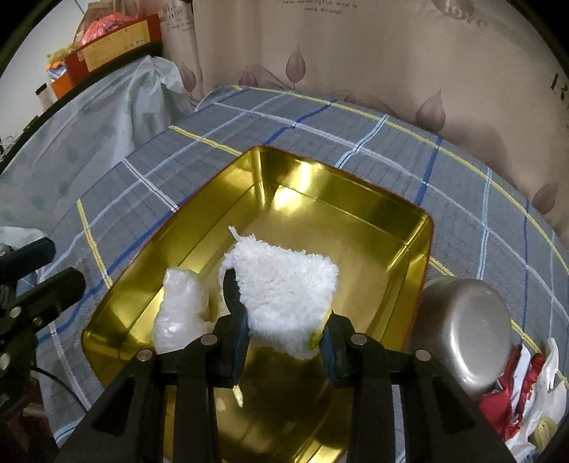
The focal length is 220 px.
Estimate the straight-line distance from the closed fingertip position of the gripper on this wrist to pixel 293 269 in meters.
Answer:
0.03

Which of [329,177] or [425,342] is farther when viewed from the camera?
[329,177]

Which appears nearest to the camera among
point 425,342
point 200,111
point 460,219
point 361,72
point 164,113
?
point 425,342

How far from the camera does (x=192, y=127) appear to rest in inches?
12.79

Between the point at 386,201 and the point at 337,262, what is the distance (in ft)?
0.22

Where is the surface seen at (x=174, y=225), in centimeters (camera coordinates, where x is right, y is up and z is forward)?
(-8.4, 1.3, 15.5)

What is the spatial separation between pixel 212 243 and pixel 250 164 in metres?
0.08

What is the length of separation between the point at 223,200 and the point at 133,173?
0.20 meters

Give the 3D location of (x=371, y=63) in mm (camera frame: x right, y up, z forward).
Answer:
(149, 303, 256)

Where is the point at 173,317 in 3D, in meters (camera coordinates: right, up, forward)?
(-0.070, -0.048, 0.120)

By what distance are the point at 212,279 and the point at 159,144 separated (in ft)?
0.92

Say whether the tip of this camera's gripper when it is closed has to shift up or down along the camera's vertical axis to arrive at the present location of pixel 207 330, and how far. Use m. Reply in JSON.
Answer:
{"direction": "down", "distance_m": 0.019}

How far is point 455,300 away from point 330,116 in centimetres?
32.5

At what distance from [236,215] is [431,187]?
9.46 inches

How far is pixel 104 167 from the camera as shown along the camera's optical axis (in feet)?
1.76

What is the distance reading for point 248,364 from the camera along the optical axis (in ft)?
0.46

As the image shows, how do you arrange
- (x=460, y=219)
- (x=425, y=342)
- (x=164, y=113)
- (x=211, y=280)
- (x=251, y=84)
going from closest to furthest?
(x=425, y=342) → (x=211, y=280) → (x=460, y=219) → (x=251, y=84) → (x=164, y=113)

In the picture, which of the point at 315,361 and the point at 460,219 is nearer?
the point at 315,361

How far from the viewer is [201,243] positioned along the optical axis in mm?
192

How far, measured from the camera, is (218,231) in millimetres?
198

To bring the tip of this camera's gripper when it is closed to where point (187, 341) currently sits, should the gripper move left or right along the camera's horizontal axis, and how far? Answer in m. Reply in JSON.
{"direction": "left", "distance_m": 0.058}

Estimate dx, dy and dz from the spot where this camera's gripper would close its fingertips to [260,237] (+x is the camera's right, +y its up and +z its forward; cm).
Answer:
(-2.1, 4.0, 6.4)

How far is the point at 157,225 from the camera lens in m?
0.21

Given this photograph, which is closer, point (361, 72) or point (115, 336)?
point (115, 336)

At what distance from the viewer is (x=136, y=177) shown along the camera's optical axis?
0.848 feet

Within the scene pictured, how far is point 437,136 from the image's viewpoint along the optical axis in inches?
10.79

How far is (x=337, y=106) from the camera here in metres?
0.34
